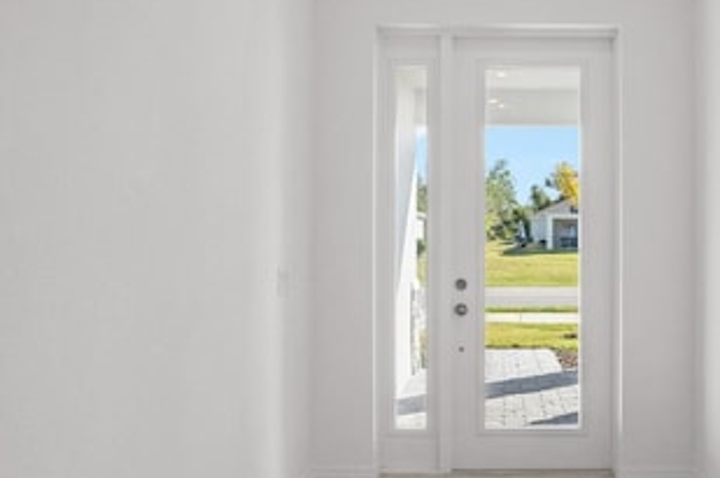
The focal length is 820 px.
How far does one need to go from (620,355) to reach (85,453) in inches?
110

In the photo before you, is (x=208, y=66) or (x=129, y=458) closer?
(x=129, y=458)

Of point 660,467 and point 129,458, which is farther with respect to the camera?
point 660,467

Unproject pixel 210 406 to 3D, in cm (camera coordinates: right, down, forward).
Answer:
(-48, 56, 283)

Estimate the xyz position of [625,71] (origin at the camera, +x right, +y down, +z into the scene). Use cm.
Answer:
(134, -85, 400)

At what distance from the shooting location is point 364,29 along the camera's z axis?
4.22 metres

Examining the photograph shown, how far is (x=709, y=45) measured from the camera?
366 centimetres

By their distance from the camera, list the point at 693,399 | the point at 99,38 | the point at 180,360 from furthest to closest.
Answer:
the point at 693,399, the point at 180,360, the point at 99,38

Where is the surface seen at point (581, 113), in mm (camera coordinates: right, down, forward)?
(1170, -667, 4223)

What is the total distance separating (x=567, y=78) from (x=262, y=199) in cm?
185

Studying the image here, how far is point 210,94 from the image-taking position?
2.86 m

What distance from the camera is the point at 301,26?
158 inches

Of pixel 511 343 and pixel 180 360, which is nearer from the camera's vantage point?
pixel 180 360

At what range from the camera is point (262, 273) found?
340 centimetres

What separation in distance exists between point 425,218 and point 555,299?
0.82m

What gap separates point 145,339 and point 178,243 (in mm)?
347

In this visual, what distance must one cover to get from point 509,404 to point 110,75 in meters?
2.85

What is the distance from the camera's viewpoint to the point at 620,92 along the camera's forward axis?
13.2 ft

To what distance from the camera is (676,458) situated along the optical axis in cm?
394

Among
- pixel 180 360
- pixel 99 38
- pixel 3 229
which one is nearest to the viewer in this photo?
pixel 3 229

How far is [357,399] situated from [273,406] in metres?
0.74

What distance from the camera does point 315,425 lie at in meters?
4.23

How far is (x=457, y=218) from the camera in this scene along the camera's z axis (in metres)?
4.35
